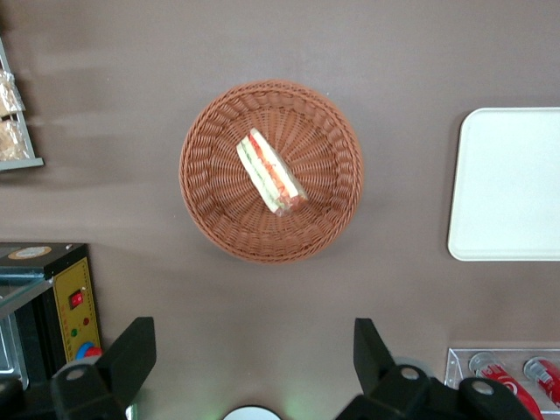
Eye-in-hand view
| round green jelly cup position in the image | not found |
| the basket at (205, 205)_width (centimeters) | 29.3 |
